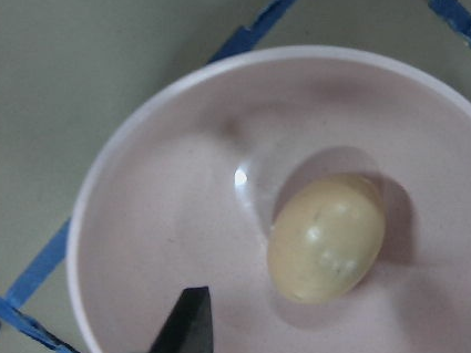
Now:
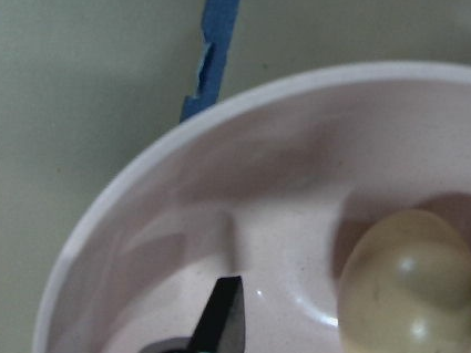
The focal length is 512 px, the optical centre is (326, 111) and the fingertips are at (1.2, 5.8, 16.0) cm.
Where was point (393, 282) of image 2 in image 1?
[331, 215]
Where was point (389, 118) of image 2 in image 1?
[374, 108]
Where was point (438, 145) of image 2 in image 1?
[395, 140]
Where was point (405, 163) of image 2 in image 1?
[367, 142]
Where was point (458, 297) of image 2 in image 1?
[365, 244]
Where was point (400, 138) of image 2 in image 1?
[373, 124]
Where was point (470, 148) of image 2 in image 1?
[415, 152]
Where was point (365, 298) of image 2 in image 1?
[307, 216]
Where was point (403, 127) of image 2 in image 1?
[380, 118]
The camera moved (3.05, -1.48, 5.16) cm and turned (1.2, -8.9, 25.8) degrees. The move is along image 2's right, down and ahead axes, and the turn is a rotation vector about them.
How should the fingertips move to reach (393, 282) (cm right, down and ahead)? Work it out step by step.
Match in image 1: (331, 215)
Lens distortion: small
Corrected for the turn = (331, 215) rotated by (-1.2, 8.9, -25.8) degrees = (458, 197)
Shift in y = 197 - 282 = -85 px
Pixels from centre = 197 - 111 = 86 px
Depth = (focal length × move down - pixels from centre × move ahead) / shift = (512 × (-1.48) - 86 × 5.16) / (-85) = (-757.76 - 443.76) / (-85) = -1201.52 / (-85) = 14.1 cm
Right of the camera = (x - centre x) × depth / focal length = (393 - 326) × 14.1 / 512 = 1.8 cm
Down from the camera = (y - centre y) × depth / focal length = (282 - 111) × 14.1 / 512 = 4.7 cm
Offset = (right, down, depth) - fingertips = (1.8, 4.7, 14.1) - (1.2, 5.8, 16.0) = (0.6, -1.1, -1.9) cm
Between the fingers? maybe
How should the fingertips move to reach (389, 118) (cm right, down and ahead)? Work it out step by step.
Match in image 1: (374, 108)
Lens distortion: small
Corrected for the turn = (374, 108) rotated by (-1.2, 8.9, -25.8) degrees = (449, 79)
Shift in x = 449 - 389 = 60 px
Pixels from centre = 449 - 326 = 123 px
Depth = (focal length × move right - pixels from centre × move ahead) / shift = (512 × 3.05 - 123 × 5.16) / 60 = (1561.6 - 634.68) / 60 = 926.92 / 60 = 15.4 cm
Right of the camera = (x - centre x) × depth / focal length = (389 - 326) × 15.4 / 512 = 1.9 cm
Down from the camera = (y - centre y) × depth / focal length = (118 - 111) × 15.4 / 512 = 0.2 cm
Offset = (right, down, depth) - fingertips = (1.9, 0.2, 15.4) - (1.2, 5.8, 16.0) = (0.7, -5.6, -0.6) cm
Between the fingers? no
